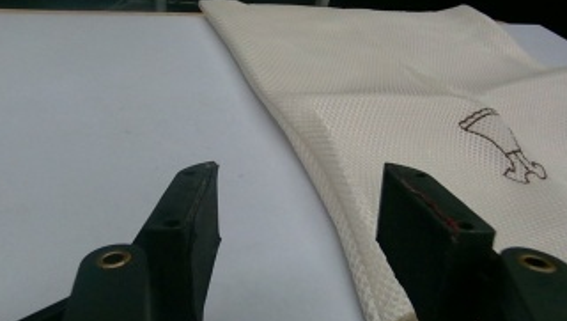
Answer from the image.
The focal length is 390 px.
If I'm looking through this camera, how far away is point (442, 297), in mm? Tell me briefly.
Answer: Point (442, 297) appears at a camera distance of 76 millimetres.
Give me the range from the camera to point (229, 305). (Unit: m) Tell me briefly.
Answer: The distance between the lens and point (229, 305) is 0.178 metres.
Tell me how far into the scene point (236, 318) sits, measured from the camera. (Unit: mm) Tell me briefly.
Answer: From where the picture was taken, point (236, 318) is about 174 millimetres away.
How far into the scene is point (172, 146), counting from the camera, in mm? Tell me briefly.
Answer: From the lens, point (172, 146) is about 248 millimetres away.
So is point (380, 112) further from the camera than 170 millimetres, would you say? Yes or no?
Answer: Yes
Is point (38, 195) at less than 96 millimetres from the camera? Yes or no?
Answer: No
